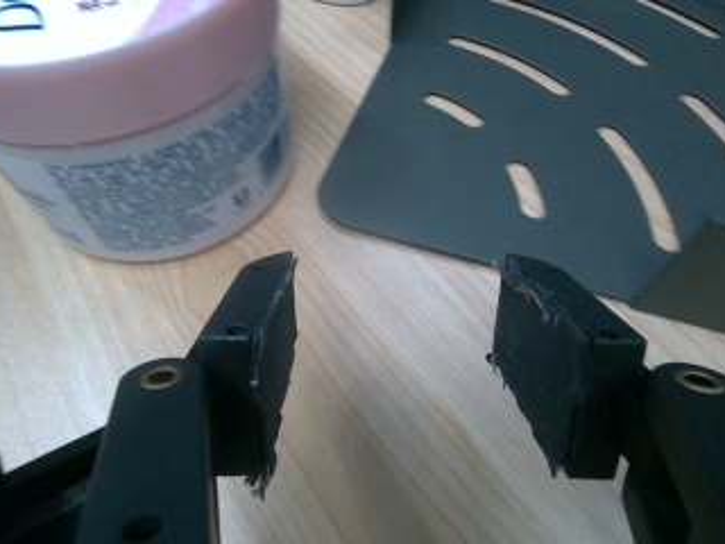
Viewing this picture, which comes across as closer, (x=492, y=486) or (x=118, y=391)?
(x=118, y=391)

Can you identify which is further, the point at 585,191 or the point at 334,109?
the point at 334,109

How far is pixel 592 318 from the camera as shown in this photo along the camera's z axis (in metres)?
0.075

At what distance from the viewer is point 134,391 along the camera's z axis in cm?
6.2

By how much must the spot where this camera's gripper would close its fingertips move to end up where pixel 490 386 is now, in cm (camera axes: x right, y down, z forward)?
(2.8, 2.4, 1.9)

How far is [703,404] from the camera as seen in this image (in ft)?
0.204

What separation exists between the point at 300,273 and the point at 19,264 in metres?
0.091

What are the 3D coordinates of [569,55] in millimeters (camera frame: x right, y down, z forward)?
(87, -91, 208)

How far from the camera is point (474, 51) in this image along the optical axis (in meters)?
0.211

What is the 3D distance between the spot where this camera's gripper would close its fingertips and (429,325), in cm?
3.3

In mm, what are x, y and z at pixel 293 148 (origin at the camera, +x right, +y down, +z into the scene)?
(-25, -45, 178)

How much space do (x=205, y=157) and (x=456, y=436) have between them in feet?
0.316

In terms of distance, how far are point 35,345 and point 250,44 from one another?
0.104 metres

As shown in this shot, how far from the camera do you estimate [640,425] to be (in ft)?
0.231

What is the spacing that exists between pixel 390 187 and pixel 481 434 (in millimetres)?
84

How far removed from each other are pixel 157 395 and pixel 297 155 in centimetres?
13.0

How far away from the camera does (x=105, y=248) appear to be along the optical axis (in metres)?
0.144

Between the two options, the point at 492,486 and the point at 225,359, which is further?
the point at 492,486

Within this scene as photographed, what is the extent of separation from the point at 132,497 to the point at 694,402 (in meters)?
0.066

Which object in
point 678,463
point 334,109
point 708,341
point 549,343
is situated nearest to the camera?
point 678,463

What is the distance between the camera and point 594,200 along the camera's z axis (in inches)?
6.49

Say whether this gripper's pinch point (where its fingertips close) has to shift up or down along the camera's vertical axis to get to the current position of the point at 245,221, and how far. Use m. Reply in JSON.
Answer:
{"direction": "up", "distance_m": 0.023}

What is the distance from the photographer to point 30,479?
0.193ft

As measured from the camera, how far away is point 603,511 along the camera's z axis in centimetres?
11.5

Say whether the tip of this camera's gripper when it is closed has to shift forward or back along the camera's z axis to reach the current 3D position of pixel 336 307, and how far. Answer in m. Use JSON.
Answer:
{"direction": "forward", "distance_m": 0.032}

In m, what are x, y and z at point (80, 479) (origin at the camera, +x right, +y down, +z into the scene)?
(-0.037, 0.027, 0.063)

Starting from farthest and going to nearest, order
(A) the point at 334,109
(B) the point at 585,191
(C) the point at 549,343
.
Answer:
1. (A) the point at 334,109
2. (B) the point at 585,191
3. (C) the point at 549,343
